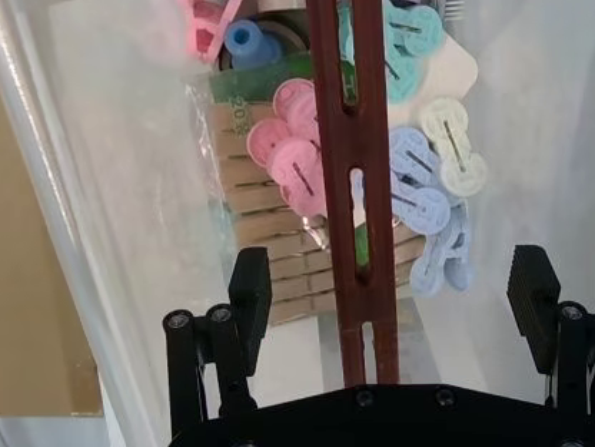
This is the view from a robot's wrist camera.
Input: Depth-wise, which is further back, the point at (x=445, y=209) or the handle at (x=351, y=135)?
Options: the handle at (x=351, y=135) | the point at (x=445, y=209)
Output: the point at (x=445, y=209)
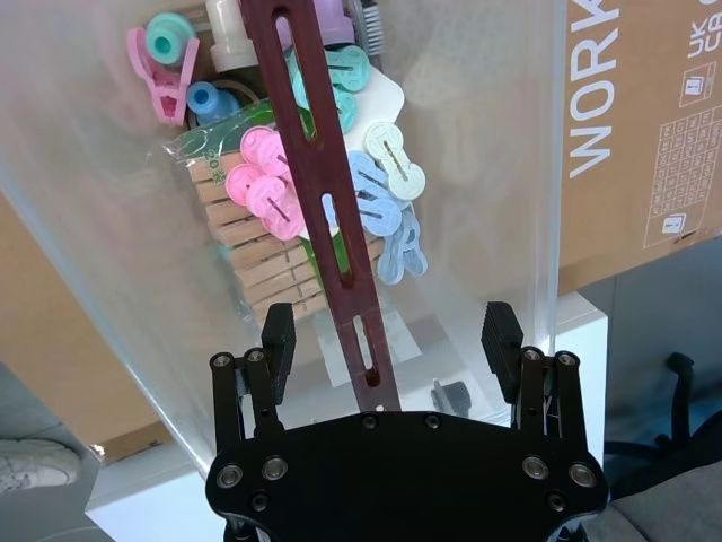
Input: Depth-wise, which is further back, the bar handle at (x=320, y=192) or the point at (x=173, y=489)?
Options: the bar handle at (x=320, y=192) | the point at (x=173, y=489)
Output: the point at (x=173, y=489)
